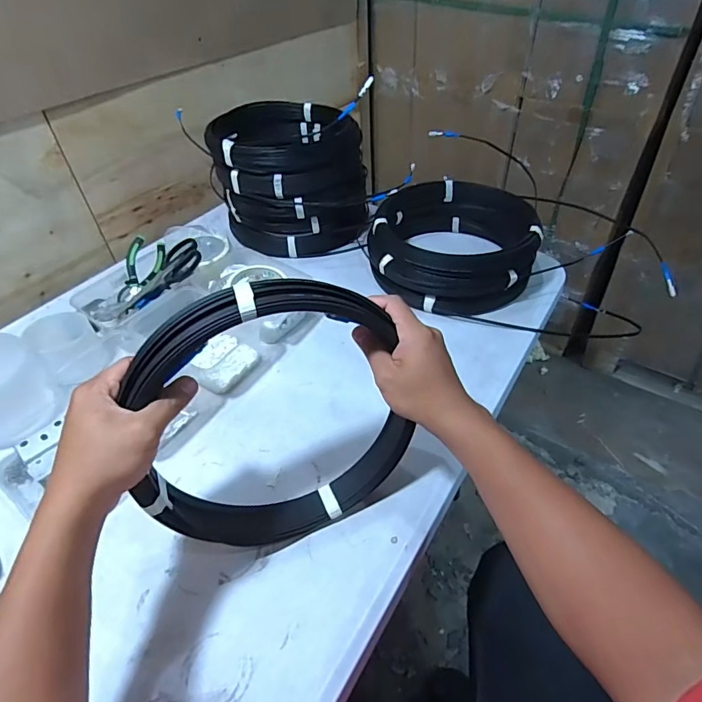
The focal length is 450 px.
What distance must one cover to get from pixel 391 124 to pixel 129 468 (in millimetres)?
1442

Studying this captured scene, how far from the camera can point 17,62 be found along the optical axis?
742 mm

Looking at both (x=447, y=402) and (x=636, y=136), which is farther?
(x=636, y=136)

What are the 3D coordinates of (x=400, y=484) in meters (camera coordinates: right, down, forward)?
(0.059, 0.155, 0.526)

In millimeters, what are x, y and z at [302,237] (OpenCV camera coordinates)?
(-90, -214, 853)

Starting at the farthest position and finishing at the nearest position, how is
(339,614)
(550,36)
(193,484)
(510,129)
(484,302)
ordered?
(510,129), (550,36), (484,302), (193,484), (339,614)

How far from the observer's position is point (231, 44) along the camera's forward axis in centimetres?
105.0

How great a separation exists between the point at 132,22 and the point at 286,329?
0.68 metres

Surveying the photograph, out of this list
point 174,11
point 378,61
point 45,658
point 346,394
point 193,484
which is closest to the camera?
point 45,658

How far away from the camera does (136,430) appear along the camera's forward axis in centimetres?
34.0

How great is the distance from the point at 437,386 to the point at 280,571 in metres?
0.26

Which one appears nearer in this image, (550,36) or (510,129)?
(550,36)

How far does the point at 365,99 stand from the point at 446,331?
1136mm

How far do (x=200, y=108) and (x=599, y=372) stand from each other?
143.4 cm

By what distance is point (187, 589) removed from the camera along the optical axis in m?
0.47

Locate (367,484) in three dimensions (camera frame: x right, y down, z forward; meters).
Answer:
(0.019, 0.147, 0.497)

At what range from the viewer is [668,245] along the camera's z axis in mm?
1161

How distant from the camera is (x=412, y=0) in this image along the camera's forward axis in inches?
47.58

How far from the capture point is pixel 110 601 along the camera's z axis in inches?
18.13

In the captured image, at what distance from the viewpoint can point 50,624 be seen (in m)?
0.29

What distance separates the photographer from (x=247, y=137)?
89.9 centimetres

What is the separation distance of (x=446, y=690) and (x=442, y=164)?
1.36 m

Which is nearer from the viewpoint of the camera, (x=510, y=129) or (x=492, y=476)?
(x=492, y=476)
